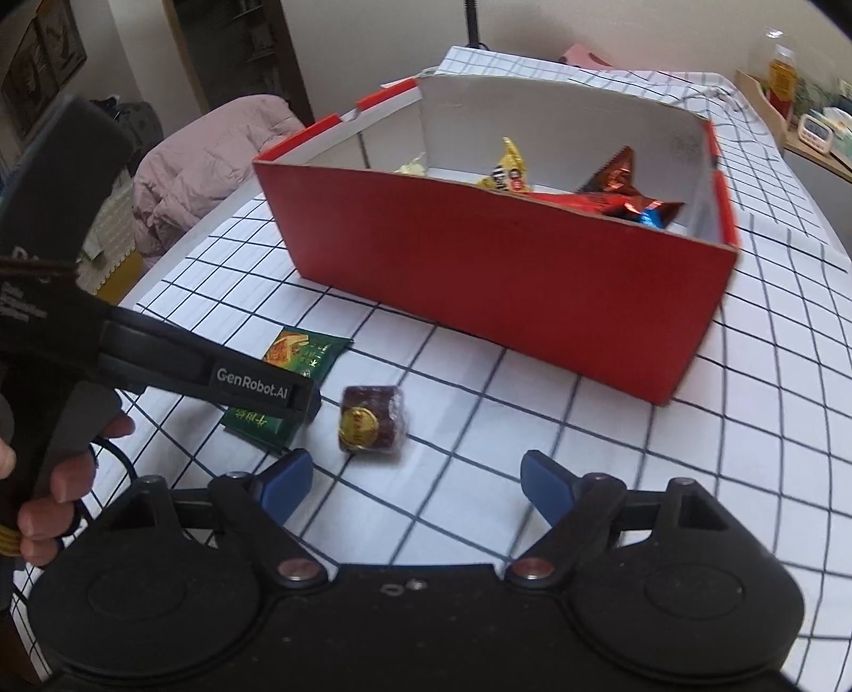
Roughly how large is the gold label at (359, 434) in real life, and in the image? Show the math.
Actual size ≈ 2.1 cm
Edge pixels: (359, 406), (359, 450)
Size in the image = 450 − 406 = 44 px
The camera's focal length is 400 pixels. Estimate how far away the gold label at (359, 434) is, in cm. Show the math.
Depth = focal length × actual size / size in the image = 400 × 2.1 / 44 = 19.1 cm
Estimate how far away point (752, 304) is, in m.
0.221
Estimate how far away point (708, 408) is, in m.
0.183
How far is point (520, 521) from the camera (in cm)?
16.9
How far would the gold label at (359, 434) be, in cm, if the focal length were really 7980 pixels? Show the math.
Depth = focal length × actual size / size in the image = 7980 × 2.1 / 44 = 380.9 cm
